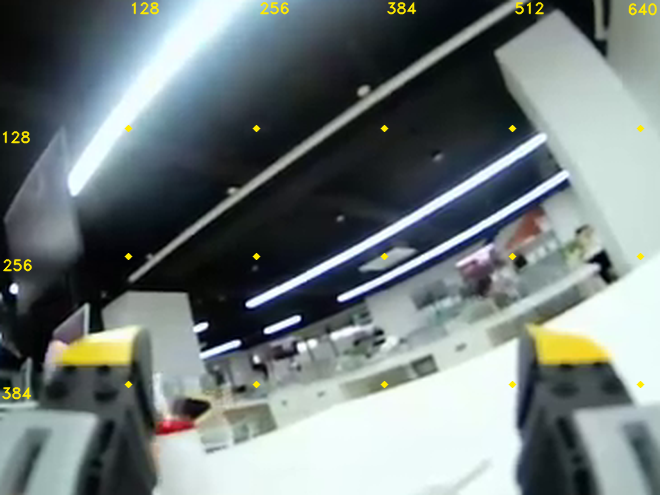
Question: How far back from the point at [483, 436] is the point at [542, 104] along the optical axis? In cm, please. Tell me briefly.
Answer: Roughly 200 cm farther from the camera.

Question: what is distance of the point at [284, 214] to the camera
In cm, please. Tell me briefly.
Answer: About 419 cm.

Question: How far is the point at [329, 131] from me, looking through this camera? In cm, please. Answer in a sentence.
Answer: It's about 291 cm away.

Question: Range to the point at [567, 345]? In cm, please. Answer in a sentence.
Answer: That's 8 cm.

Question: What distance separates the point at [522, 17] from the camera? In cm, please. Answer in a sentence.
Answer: It's 239 cm away.

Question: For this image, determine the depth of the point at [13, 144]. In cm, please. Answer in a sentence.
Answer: That's 197 cm.

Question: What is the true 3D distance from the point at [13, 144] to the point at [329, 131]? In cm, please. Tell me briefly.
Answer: Straight line: 256 cm.

